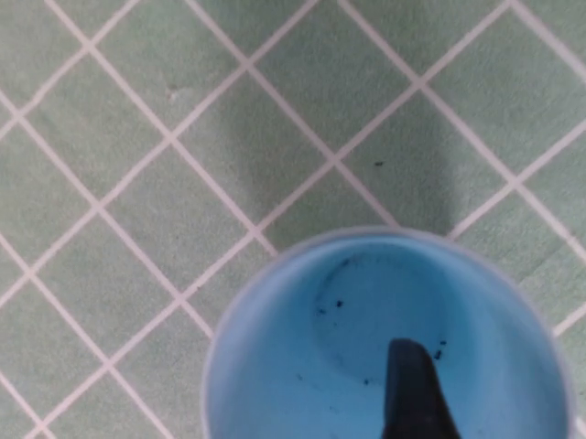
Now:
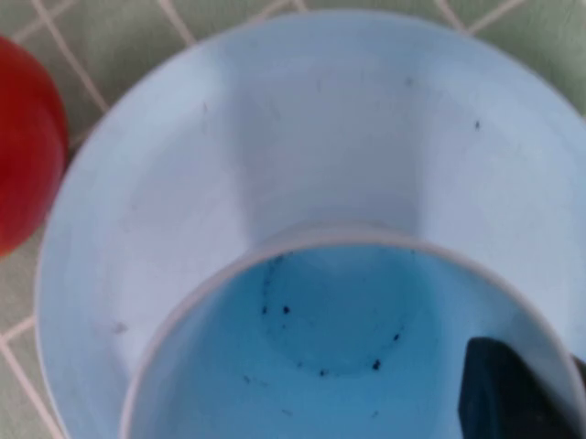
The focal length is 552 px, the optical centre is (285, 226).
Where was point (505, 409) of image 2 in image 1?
on the gripper
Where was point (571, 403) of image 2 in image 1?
on the gripper
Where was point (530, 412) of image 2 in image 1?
on the gripper
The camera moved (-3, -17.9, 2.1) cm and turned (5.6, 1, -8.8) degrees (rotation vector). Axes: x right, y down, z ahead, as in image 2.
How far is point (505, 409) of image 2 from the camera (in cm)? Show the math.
Same point in image 1: it moves with the camera, so can't triangulate
Depth by eye ≈ 8.4 cm
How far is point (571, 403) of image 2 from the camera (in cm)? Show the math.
Same point in image 1: it moves with the camera, so can't triangulate
Depth by eye ≈ 9.0 cm
